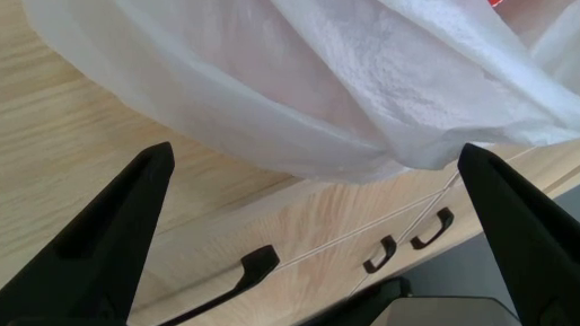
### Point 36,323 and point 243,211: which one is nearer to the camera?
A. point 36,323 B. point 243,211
A.

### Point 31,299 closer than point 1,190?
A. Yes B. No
A.

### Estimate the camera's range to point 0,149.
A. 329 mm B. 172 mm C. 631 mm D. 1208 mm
B.

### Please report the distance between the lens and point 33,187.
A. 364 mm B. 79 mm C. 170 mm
C.

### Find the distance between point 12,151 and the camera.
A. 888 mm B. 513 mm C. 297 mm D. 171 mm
D.

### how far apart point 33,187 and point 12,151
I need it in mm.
19 mm

